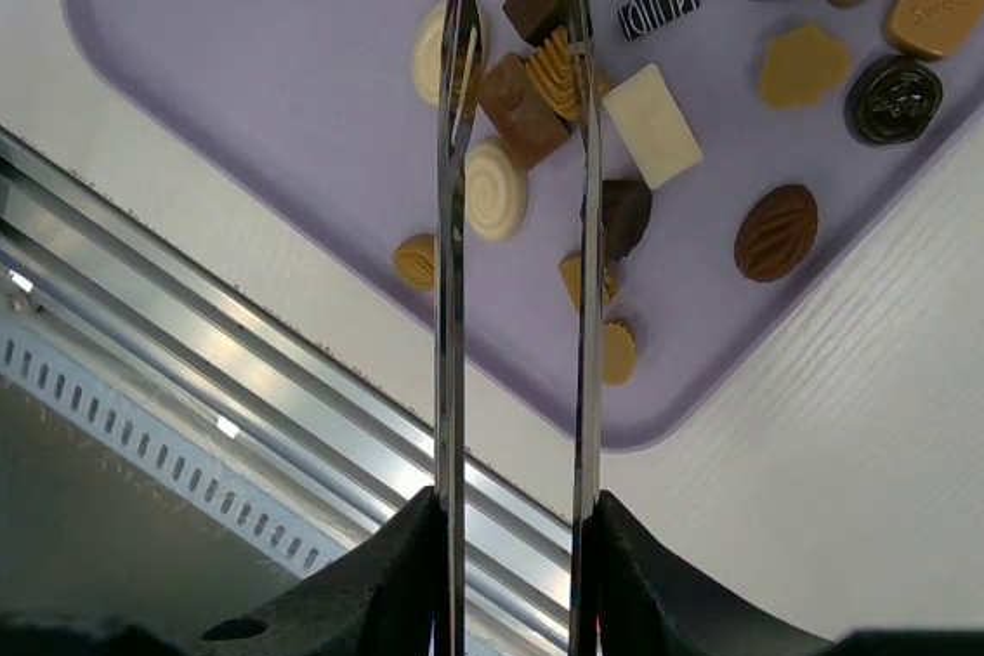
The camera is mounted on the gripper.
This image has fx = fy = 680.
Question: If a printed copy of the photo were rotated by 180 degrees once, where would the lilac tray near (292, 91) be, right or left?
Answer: right

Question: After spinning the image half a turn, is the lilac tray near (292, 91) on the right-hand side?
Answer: yes

